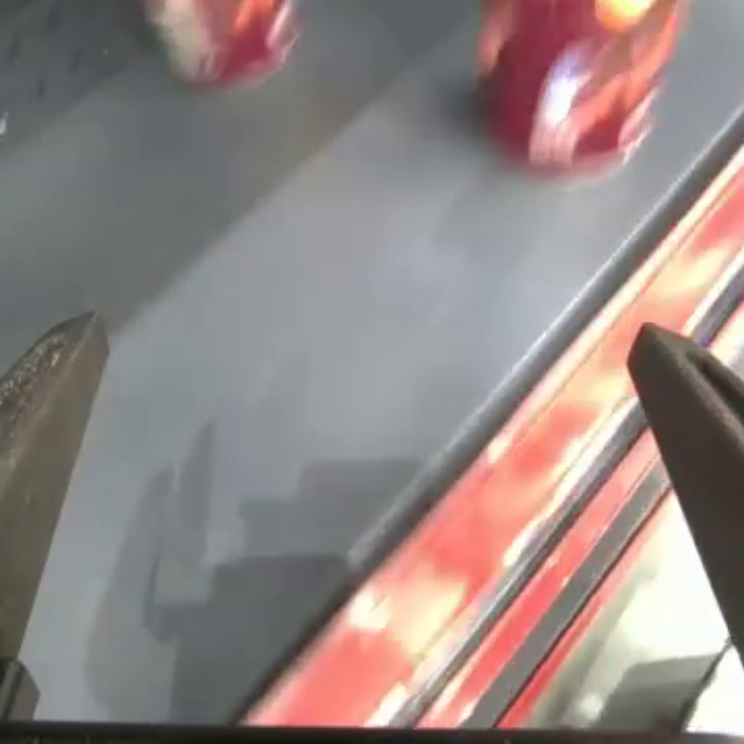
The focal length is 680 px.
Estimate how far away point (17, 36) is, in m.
0.331
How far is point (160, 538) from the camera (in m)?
0.222
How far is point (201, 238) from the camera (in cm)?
29.0
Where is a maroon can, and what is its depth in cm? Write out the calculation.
Position in the image: (228, 38)
Endpoints: (164, 43), (292, 43)
Size in pixels = 292 - 164 = 128 px
Real size ~ 6.5 cm
Distance = focal length * real size / size in pixels = 680 * 6.5 / 128 = 34.5 cm
